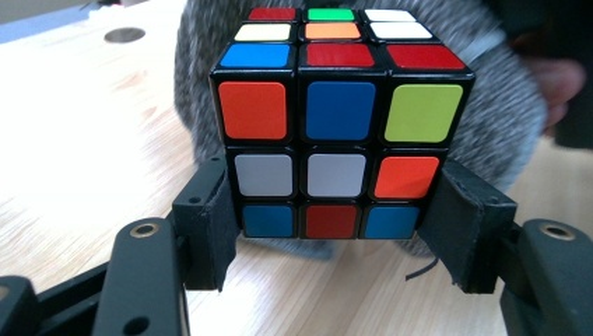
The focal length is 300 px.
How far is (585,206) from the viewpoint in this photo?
21.4cm

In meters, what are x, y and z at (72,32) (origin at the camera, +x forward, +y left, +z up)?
(0.384, 0.287, 0.173)

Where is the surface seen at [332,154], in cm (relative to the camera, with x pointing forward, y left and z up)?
(7.8, -0.9, 0.3)

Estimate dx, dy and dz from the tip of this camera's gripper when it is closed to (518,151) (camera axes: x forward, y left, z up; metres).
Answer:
(0.019, -0.086, 0.009)

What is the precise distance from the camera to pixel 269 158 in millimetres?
79

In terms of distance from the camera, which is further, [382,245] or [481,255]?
[382,245]

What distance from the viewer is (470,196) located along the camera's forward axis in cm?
7.1

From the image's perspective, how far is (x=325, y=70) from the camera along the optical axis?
2.60 inches

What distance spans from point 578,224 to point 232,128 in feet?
0.81

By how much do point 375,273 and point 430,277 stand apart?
3.1 centimetres

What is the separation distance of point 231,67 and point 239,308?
0.437 feet

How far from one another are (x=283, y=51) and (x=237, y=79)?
0.049 ft

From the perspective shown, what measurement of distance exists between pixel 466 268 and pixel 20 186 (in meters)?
0.27

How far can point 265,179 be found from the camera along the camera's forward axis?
3.27 inches

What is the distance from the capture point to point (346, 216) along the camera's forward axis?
0.295ft

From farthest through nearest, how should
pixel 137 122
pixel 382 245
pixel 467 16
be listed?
pixel 137 122 > pixel 382 245 > pixel 467 16

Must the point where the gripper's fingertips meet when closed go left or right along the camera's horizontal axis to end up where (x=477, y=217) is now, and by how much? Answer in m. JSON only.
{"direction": "right", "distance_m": 0.031}

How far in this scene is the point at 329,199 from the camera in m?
0.09

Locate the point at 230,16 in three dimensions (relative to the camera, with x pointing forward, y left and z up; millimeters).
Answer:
(128, 28, 64)

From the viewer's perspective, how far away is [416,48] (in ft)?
0.24

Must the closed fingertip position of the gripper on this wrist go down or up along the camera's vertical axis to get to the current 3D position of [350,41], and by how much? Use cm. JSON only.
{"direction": "up", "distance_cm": 3.5}

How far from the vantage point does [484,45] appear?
0.11m

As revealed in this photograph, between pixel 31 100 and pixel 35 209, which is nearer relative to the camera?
pixel 35 209

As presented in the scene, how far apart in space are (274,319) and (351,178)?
0.11 m

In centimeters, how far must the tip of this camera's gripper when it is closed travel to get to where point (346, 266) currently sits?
8.8

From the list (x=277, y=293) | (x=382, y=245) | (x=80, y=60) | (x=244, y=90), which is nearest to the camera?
(x=244, y=90)

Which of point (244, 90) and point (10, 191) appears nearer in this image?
point (244, 90)
